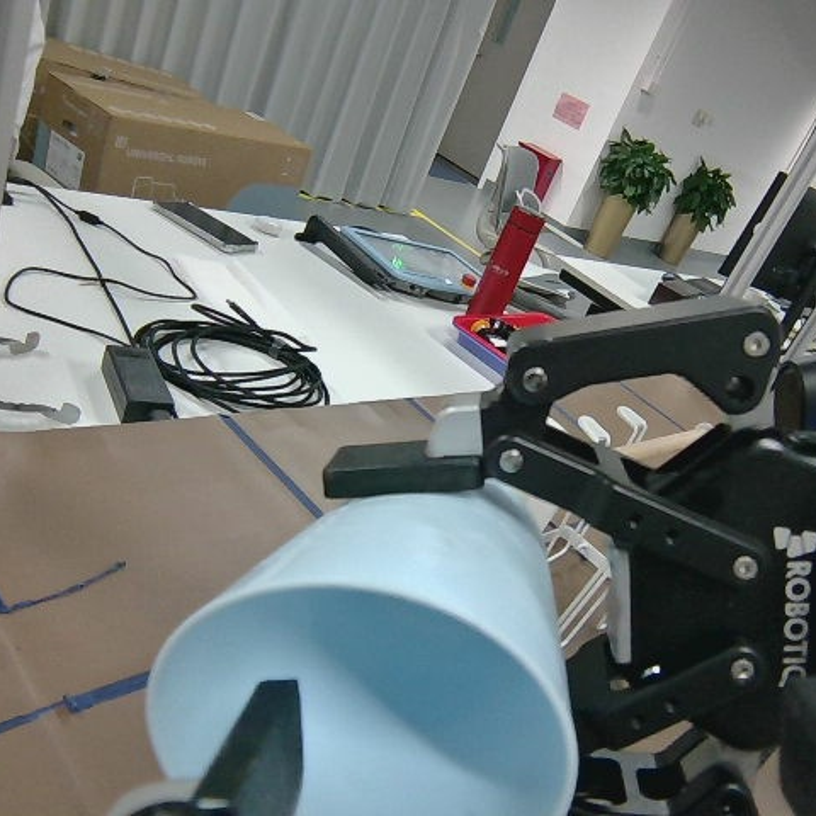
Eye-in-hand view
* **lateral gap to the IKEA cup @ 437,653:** Left by 0.023 metres
